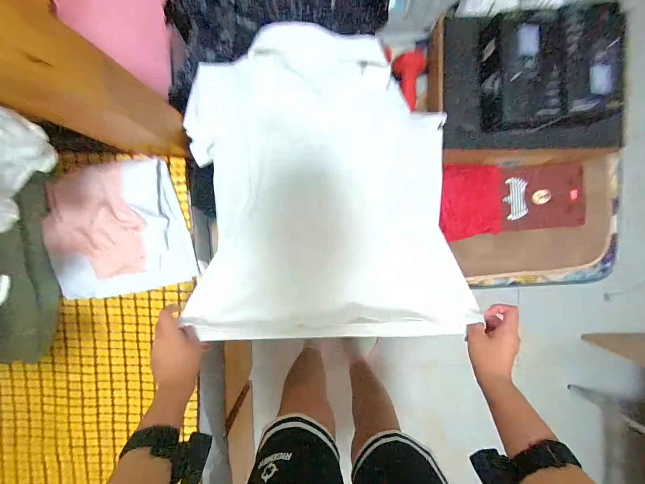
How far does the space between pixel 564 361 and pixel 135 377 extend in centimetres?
138.3

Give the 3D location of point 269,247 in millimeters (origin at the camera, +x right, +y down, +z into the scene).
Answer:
(-94, 10, 559)

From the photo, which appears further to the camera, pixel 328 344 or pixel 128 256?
pixel 328 344

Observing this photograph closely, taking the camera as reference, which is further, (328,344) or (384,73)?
(328,344)

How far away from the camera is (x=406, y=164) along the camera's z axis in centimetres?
60.7

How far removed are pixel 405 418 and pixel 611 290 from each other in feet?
2.84

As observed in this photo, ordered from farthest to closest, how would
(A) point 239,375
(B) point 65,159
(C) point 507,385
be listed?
(A) point 239,375 → (B) point 65,159 → (C) point 507,385

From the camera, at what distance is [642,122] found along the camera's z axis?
1089 millimetres

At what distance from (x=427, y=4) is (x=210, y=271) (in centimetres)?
67.6

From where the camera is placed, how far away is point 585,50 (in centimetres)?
50.6

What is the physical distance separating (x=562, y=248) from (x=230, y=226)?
71.4cm

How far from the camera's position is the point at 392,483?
0.54 metres

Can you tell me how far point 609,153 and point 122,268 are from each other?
1.01 m

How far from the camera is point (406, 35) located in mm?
678

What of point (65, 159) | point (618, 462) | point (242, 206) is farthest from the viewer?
point (618, 462)

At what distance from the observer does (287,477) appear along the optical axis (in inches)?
20.22

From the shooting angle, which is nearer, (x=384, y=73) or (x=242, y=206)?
(x=242, y=206)

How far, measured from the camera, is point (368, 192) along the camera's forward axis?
2.016 feet

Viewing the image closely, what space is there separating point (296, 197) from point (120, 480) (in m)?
0.45

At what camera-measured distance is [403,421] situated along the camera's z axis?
0.92 metres

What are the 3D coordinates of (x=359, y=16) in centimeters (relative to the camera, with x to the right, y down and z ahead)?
(6.6, -40.5, 56.3)

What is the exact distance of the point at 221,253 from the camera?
1.802 feet

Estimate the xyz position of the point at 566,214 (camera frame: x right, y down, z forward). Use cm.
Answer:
(53.6, -6.1, 68.8)
